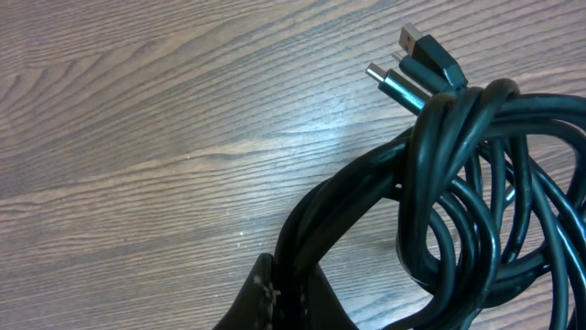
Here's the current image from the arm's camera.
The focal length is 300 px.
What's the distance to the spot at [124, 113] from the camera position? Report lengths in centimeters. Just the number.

29.1

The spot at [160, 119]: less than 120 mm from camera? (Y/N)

N.

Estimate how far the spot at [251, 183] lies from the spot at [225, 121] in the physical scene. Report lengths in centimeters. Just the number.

6.4

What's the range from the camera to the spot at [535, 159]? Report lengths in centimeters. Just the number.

25.9

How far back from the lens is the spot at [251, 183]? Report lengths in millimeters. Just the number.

277

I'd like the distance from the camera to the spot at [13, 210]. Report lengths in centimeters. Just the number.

29.3

